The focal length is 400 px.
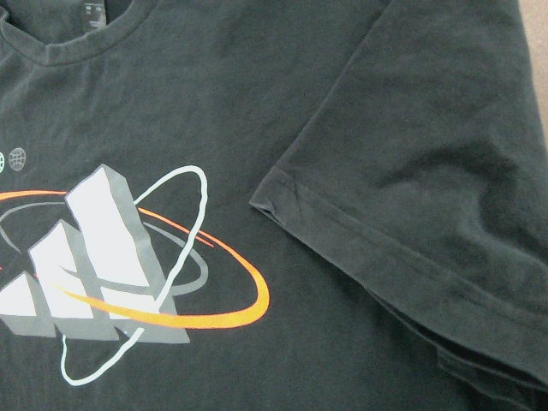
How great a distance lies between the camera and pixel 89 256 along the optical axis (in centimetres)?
26.2

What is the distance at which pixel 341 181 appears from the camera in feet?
0.65

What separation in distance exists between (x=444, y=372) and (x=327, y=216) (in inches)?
3.52

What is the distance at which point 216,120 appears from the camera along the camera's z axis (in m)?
0.24

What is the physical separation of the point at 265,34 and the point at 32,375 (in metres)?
0.27

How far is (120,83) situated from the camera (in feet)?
0.86

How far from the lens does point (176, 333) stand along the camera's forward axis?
23.4 cm

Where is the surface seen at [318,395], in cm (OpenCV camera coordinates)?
(2.2, 9.7, 20.0)

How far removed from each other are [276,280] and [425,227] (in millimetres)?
84

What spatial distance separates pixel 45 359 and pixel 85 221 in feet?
0.32

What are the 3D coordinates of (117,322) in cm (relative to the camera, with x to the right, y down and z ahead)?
(-9.9, 7.5, 25.0)

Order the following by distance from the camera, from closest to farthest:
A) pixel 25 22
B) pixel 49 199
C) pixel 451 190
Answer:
pixel 451 190
pixel 49 199
pixel 25 22

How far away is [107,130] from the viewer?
26.4 cm

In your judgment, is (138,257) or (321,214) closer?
(321,214)

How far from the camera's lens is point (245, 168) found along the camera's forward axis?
0.745 feet

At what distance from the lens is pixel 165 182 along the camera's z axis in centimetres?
24.6

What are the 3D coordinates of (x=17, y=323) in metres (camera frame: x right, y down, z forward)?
(-0.182, 0.084, 0.278)

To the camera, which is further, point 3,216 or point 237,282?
point 3,216

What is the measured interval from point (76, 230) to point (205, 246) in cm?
10.0

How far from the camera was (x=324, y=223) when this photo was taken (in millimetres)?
199

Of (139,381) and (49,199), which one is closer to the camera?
(139,381)

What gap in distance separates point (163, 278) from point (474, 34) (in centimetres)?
21.1

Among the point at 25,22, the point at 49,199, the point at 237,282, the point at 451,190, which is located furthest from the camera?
the point at 25,22
